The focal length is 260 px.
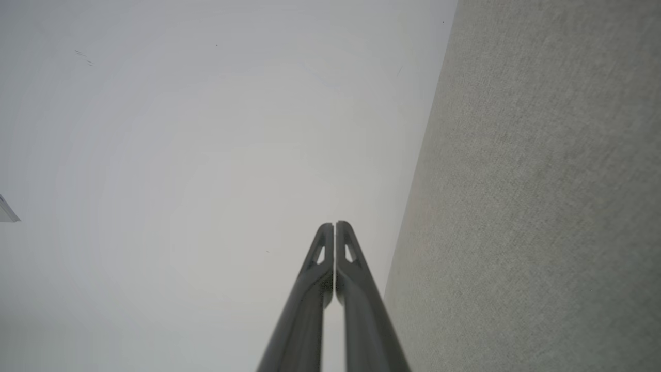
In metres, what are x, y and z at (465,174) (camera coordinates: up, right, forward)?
(0.010, 0.127, 0.237)

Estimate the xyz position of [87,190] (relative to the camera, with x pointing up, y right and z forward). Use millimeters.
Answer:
(-10, -517, 530)

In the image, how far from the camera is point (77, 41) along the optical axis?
1.357ft

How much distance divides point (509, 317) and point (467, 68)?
22.2 cm

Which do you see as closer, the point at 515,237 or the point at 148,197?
the point at 515,237

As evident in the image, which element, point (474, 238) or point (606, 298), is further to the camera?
point (474, 238)

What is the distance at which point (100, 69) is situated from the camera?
1.422 feet

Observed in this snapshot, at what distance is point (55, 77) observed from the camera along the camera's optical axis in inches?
17.21

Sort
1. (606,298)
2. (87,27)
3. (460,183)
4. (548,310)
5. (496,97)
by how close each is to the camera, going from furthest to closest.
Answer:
(87,27)
(460,183)
(496,97)
(548,310)
(606,298)

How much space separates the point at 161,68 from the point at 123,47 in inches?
2.65

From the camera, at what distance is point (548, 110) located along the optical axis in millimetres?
149

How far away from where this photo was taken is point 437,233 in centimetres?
29.4

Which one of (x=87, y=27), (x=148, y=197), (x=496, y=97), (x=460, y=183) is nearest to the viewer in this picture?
(x=496, y=97)

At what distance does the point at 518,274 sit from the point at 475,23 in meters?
0.227

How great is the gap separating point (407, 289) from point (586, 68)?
34.9 centimetres

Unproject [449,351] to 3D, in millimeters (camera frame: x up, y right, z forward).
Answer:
(-166, 120, 253)

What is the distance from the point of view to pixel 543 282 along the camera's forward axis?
0.490 feet

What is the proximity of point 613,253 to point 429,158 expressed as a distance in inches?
9.15

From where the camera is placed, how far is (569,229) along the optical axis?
0.133 meters

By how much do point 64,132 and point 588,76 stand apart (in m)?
0.737

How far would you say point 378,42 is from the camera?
46.6 centimetres

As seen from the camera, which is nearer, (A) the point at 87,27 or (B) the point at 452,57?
(B) the point at 452,57

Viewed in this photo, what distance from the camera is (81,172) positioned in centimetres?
51.2
